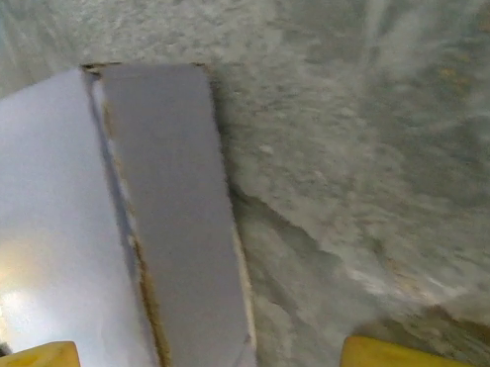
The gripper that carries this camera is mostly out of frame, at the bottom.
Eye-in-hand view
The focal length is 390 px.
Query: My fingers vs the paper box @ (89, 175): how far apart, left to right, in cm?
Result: 2.7 centimeters left
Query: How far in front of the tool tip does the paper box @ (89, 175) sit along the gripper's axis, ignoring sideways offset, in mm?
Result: 11 millimeters
